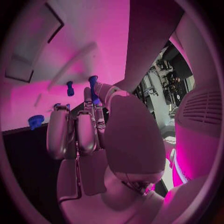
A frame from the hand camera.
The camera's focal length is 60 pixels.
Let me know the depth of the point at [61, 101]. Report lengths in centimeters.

13.8 centimeters

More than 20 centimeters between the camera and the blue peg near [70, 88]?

no

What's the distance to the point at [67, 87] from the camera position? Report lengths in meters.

0.105 meters

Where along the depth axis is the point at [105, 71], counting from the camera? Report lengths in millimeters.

130 millimeters

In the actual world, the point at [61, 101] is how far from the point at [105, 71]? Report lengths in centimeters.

13.3 centimeters

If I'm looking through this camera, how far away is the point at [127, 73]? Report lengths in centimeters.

19.2 centimeters

